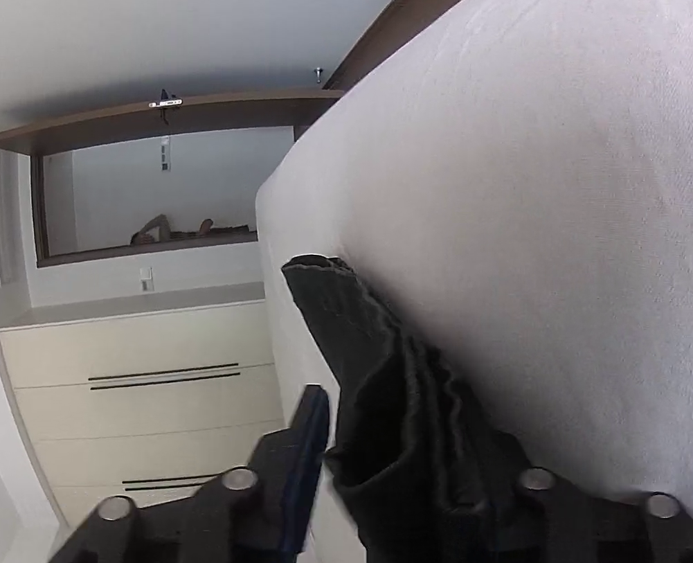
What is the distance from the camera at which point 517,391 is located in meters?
0.105

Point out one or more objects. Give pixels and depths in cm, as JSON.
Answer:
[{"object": "jeans", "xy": [398, 396], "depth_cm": 10.6}, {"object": "cream dresser", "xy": [142, 396], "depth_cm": 274.3}]

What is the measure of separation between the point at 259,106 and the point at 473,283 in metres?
2.656

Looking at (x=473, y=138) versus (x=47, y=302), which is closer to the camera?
(x=473, y=138)

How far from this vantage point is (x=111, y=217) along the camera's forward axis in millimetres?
3233

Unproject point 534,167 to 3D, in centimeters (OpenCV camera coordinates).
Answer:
(4.4, -2.7, 9.1)

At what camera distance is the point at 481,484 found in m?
0.073

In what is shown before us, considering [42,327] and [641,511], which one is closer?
[641,511]

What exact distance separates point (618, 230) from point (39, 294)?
3.688 meters

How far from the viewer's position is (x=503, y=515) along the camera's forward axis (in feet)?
0.218

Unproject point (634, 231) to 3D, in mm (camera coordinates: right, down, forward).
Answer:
(54, -10, 67)

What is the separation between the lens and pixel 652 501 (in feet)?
0.193

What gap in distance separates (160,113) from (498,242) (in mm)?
2592

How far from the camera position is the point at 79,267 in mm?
2874

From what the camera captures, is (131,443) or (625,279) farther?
(131,443)

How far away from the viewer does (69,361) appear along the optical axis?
2.575 m

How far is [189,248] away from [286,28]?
191.7 centimetres

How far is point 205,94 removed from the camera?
7.135ft
